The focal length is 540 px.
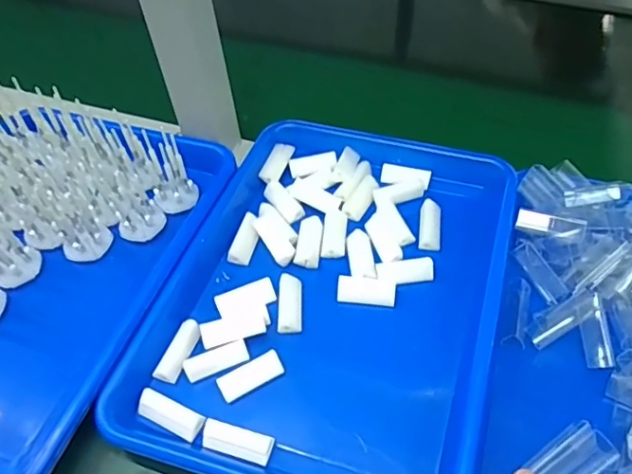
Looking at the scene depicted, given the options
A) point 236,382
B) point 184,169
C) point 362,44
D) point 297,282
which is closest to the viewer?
point 236,382

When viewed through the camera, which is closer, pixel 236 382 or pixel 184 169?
pixel 236 382

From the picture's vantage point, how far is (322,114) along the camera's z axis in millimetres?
747

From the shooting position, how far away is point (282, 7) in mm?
1326

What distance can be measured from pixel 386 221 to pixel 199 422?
0.223m

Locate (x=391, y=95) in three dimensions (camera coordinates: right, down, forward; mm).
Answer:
(112, -208, 786)

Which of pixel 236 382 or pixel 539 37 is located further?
pixel 539 37

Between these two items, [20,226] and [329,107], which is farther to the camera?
[329,107]

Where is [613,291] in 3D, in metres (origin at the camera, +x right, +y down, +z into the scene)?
(0.227, 0.042, 0.399)

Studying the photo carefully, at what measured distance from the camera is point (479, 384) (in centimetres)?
35.6

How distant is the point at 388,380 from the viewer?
0.389m

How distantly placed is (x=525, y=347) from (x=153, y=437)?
0.896 feet

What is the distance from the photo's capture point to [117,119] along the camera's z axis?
48.7cm

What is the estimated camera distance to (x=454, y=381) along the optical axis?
1.265 feet

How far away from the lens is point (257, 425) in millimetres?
372

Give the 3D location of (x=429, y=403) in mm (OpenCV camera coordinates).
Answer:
(80, 117, 375)

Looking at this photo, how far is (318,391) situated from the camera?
0.384 meters

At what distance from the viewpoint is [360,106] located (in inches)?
30.63

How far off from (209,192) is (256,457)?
0.227 meters

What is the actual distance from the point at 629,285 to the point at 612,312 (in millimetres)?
27

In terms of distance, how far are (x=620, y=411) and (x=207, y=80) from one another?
42.3 cm

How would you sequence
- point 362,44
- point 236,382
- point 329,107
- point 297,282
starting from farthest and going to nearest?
point 362,44 → point 329,107 → point 297,282 → point 236,382

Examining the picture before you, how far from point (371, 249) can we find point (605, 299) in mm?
186
